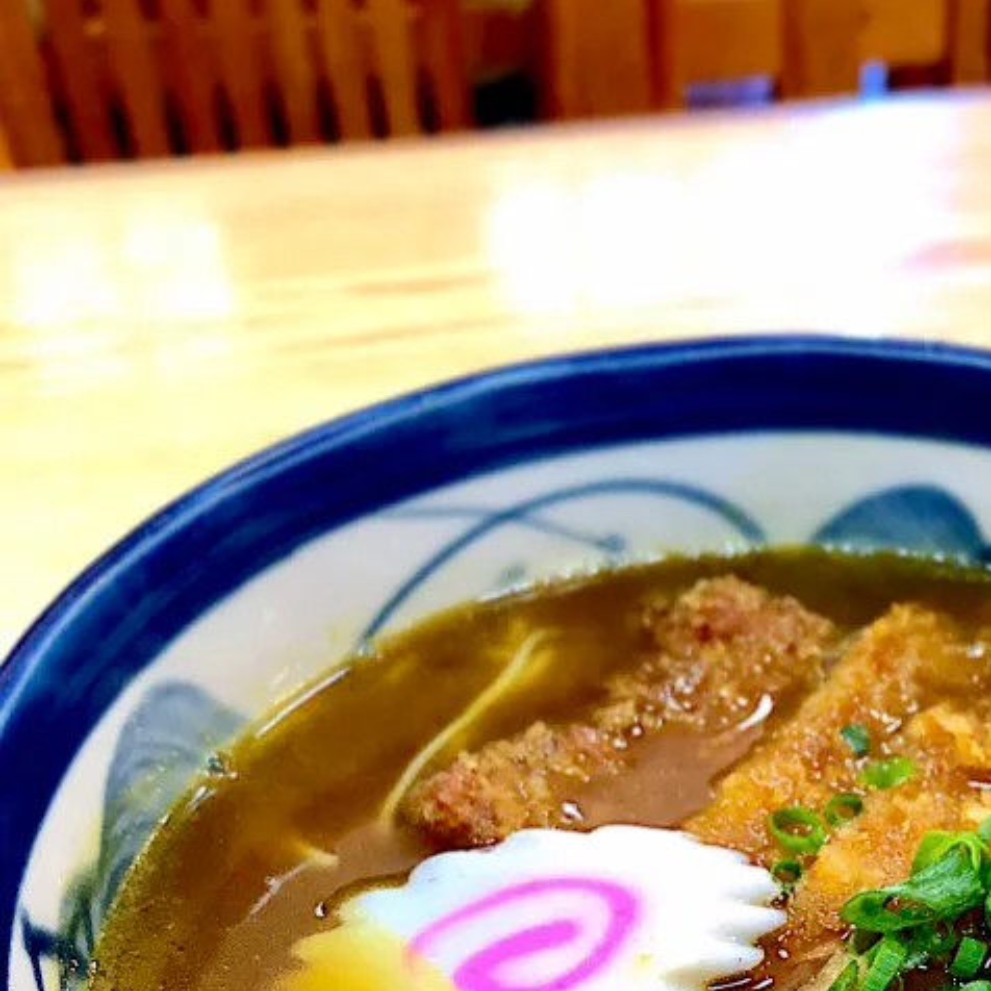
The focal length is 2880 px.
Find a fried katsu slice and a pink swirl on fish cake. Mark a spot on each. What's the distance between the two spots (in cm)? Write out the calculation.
Fried katsu slice: pixel (636, 704), depth ≈ 37.3 cm
Pink swirl on fish cake: pixel (536, 939), depth ≈ 34.0 cm
Gap across the image ≈ 3.2 cm
Depth gap = 37.3 − 34.0 = 3.3 cm
Straight-line distance = √(gap across the image² + depth gap²) = √(3.2² + 3.3²) = 4.6 cm
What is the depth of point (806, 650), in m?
0.378
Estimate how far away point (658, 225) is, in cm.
48.4
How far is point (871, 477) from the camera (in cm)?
38.6
